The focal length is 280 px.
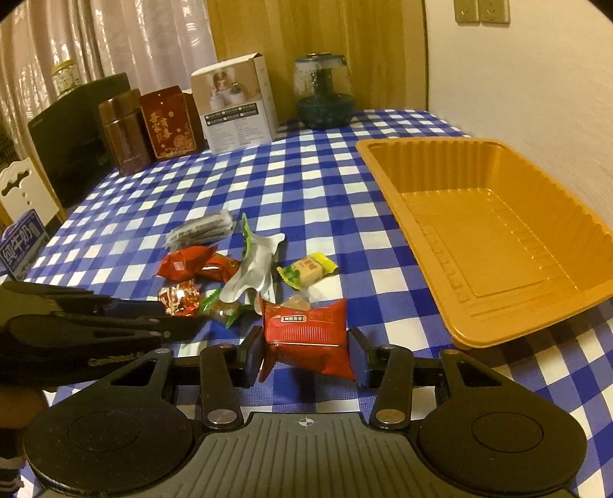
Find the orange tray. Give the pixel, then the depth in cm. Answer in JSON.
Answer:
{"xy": [494, 307], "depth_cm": 19.7}

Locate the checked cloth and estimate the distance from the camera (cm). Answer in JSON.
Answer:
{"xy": [307, 184], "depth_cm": 38.5}

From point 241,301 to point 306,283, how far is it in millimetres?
58

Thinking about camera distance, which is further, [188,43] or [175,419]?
[188,43]

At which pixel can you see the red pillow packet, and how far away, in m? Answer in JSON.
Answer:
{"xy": [308, 337], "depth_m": 0.130}

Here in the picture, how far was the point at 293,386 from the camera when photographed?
180 millimetres

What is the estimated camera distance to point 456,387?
6.5 centimetres

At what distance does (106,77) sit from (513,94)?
1110 millimetres

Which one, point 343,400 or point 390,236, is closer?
point 343,400

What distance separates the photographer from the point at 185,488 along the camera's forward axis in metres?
0.04

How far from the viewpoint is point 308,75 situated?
0.48 meters

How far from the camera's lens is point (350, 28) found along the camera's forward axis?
0.49 m

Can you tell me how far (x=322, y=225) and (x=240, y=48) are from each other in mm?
520

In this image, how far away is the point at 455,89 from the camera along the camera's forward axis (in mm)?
481

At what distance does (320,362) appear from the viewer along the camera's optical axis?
13.1cm

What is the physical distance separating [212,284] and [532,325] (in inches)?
10.16

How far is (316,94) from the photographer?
0.51 m

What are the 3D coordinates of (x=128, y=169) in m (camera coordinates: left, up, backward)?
(0.417, 0.225, -0.557)

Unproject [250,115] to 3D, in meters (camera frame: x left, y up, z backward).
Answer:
(0.107, 0.293, -0.499)
